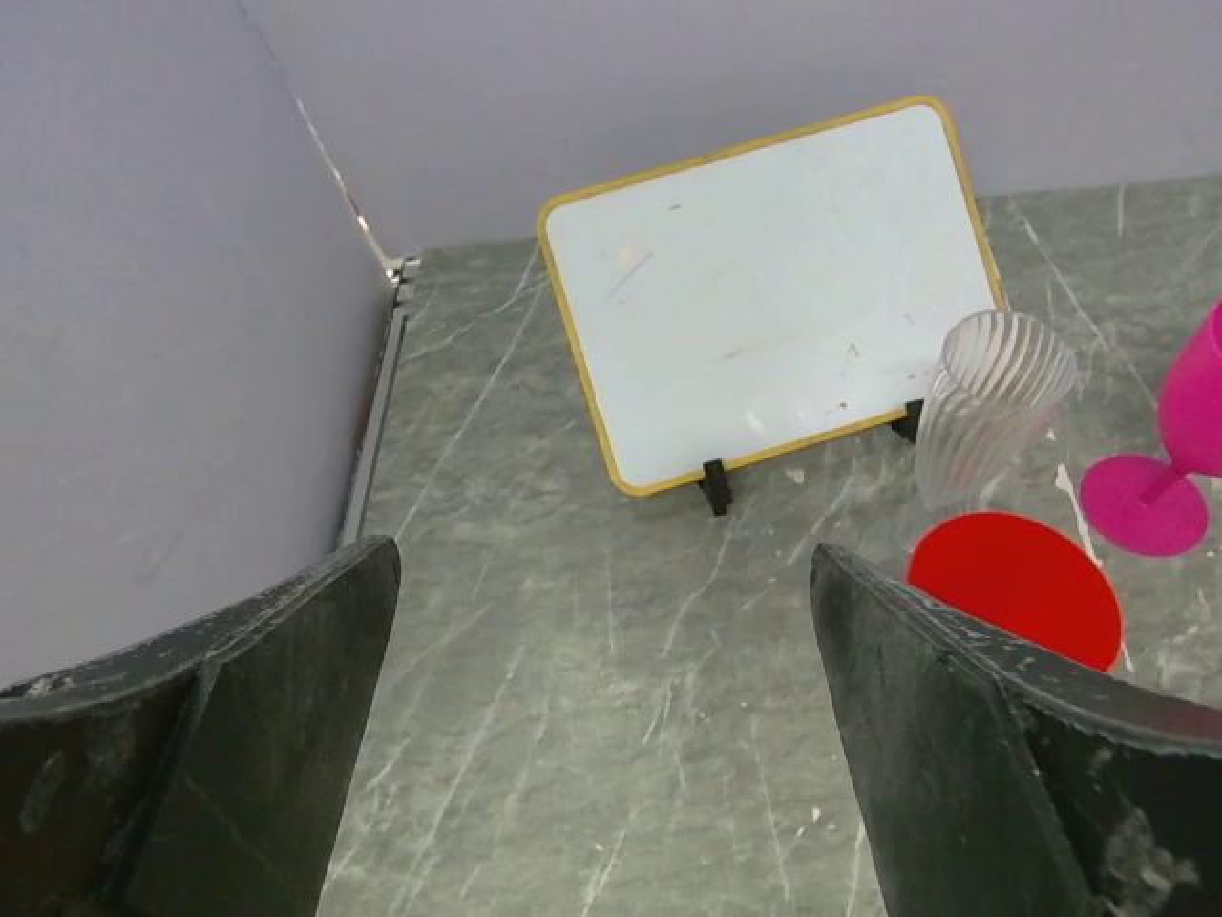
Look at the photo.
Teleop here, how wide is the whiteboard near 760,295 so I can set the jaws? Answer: about 21.0 cm
